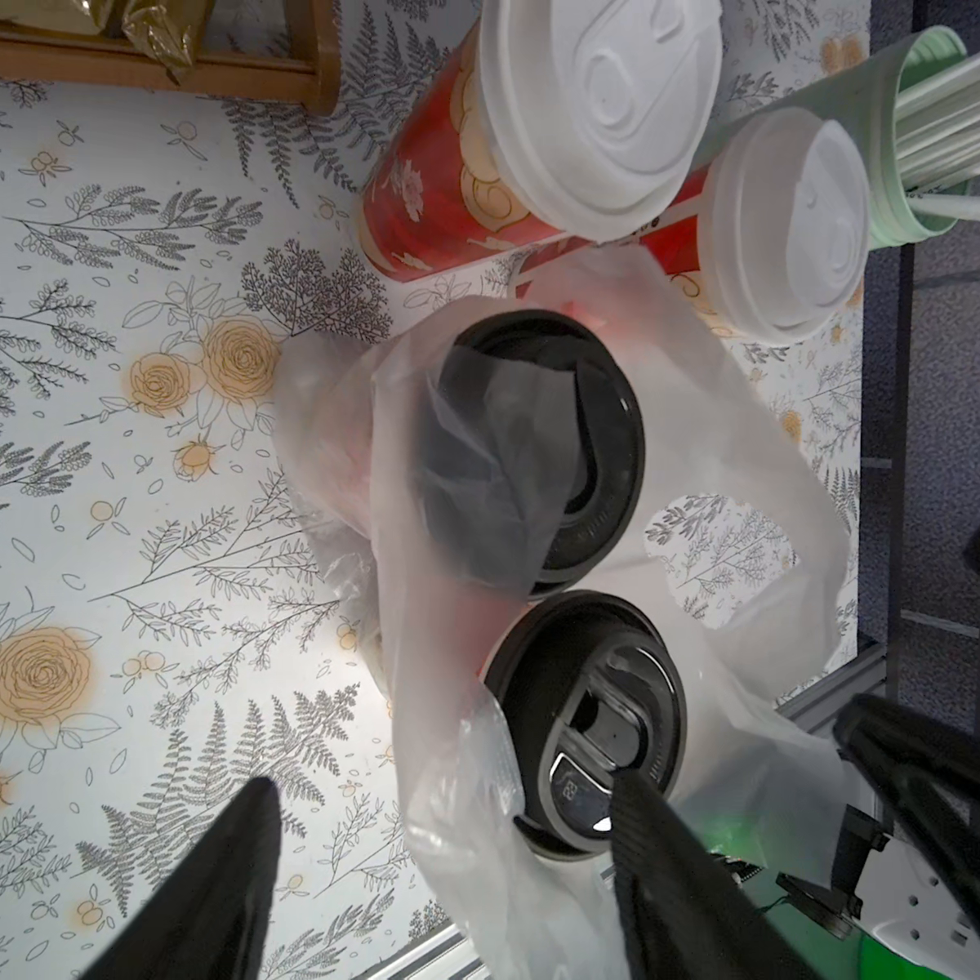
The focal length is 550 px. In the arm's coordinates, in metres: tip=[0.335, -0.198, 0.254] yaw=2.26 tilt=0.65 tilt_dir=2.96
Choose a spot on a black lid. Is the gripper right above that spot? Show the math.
Black lid: pixel (585, 679)
Spot straight below the gripper: (219, 562)
Gap right in the picture ≈ 0.082 m
Gap up in the picture ≈ -0.012 m
Picture right, in the arm's axes = (cos(yaw), sin(yaw)) = (cos(2.26), sin(2.26)) = (-0.636, 0.772)
Picture up, in the arm's axes = (-sin(yaw), cos(yaw)) = (-0.772, -0.636)
Move = gap right · picture right + gap up · picture up = 0.082 · (-0.636, 0.772) + (-0.012) · (-0.772, -0.636) = (-0.043, 0.071) m
New position = tip + move = (0.335, -0.198) + (-0.043, 0.071) = (0.292, -0.127) m
Length of the move = √((-0.043)² + 0.071²) = 0.083 m
Lined up (within 0.02 m)? 0.083 ≥ 0.02, so no
